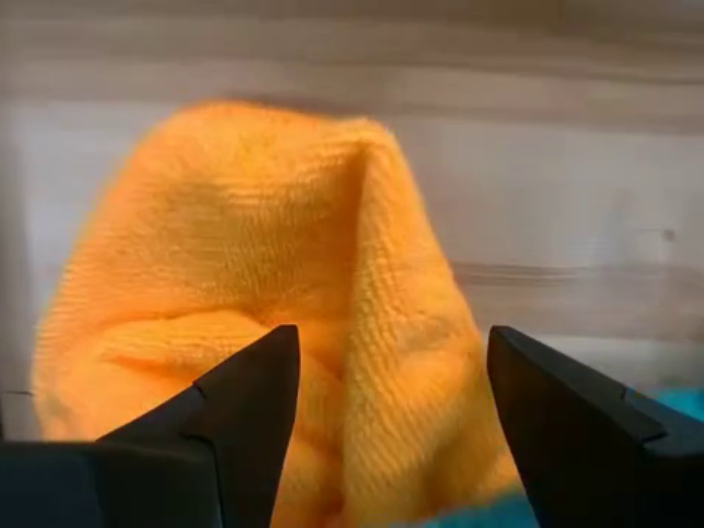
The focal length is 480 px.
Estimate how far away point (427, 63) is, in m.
0.126
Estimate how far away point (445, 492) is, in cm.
11.1
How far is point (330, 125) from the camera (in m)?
0.117
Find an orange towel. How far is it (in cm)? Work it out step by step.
Location: (280, 251)
Edge pixels: (46, 314), (471, 314)
Apparent size = 471 − 46 = 425 px
Real size ≈ 11.3 cm
Distance from the camera = focal length × real size ÷ apparent size = 480 × 11.3 ÷ 425 = 12.8 cm
